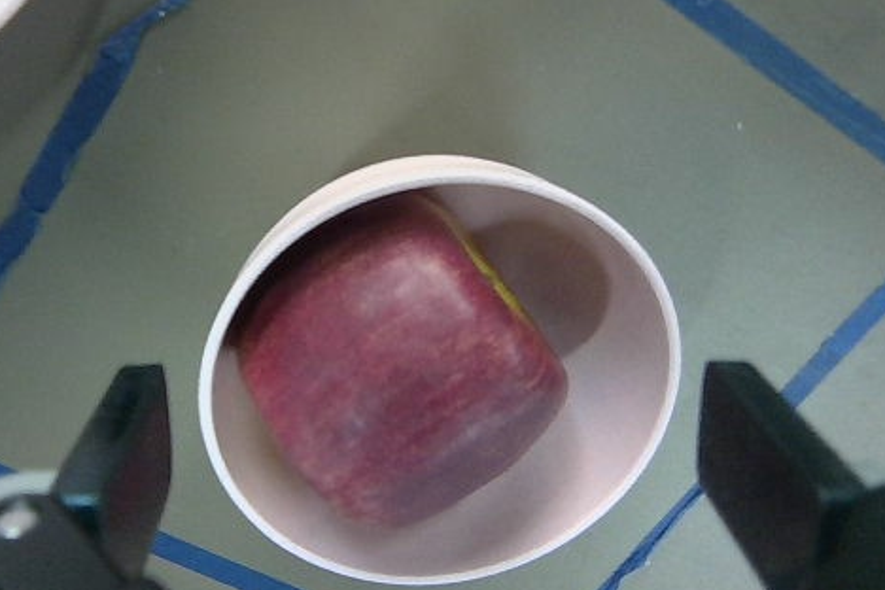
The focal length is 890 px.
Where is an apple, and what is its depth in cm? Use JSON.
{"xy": [399, 373], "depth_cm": 20.6}
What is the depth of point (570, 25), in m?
0.240
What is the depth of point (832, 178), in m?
0.266
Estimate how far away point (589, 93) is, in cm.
24.8
